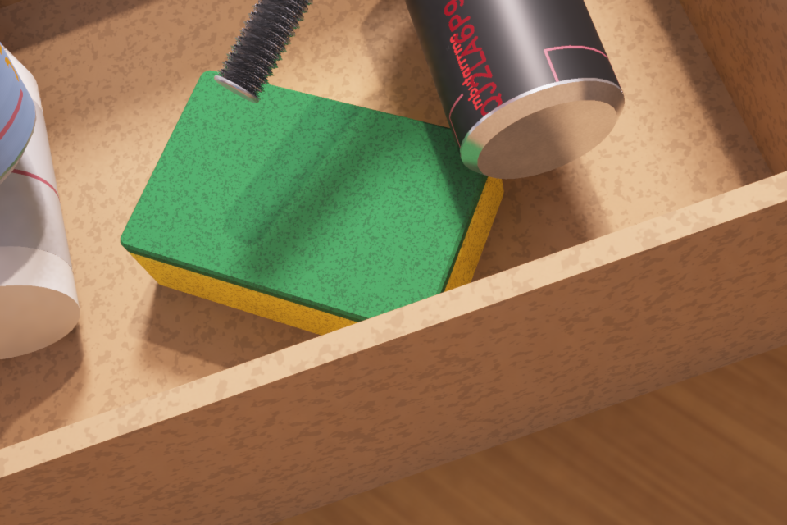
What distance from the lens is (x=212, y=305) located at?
15.58 inches

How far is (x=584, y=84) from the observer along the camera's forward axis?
31.4 cm

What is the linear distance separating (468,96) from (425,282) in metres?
0.061

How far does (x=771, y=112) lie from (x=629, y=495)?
134 mm

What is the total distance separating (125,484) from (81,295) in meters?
0.138

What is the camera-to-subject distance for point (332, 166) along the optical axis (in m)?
0.368

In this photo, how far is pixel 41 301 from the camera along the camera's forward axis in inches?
14.59

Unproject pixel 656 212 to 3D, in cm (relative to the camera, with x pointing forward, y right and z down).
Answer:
(38.0, 9.2, -1.8)

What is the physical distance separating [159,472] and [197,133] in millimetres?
141

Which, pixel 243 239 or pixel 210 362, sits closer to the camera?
pixel 243 239

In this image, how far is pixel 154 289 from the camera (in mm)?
403

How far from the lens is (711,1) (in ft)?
1.238

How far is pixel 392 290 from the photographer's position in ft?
1.135

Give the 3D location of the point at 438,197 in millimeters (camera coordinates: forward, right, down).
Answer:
(357, 15, -21)

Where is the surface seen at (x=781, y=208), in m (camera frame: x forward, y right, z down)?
(0.253, 0.090, -0.013)

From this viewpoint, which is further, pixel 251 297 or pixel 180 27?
pixel 180 27

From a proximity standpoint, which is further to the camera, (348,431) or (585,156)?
(585,156)

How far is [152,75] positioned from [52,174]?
0.067 meters

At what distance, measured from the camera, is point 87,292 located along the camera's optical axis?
1.336ft

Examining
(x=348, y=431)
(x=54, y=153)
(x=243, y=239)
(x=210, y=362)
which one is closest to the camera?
(x=348, y=431)

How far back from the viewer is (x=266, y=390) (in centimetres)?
25.7

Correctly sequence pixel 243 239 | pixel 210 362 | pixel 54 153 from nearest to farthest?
pixel 243 239 → pixel 210 362 → pixel 54 153

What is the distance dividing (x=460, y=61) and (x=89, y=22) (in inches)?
8.04
